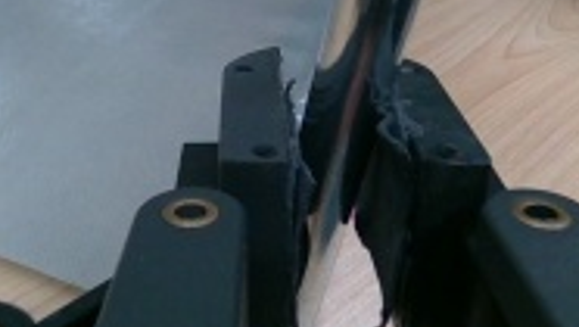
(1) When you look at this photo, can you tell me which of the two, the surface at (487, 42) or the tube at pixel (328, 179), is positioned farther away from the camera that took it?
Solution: surface at (487, 42)
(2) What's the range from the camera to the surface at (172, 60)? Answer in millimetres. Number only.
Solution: 256
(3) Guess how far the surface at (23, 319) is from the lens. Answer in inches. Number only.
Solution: 2.5
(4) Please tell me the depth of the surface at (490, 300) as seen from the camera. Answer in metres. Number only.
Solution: 0.079
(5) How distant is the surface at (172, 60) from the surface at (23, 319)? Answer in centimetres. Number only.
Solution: 20.2
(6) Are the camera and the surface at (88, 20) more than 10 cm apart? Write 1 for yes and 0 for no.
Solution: 1
